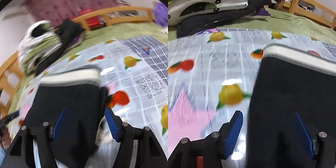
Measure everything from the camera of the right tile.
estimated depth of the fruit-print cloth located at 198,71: 9.9 inches
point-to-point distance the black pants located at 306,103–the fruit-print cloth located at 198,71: 9.9 inches
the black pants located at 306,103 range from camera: 7.3 inches
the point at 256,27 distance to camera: 19.5 inches
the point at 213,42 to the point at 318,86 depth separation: 5.0 inches
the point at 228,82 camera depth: 9.6 inches
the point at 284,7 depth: 54.8 inches
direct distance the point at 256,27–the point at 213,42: 10.2 inches
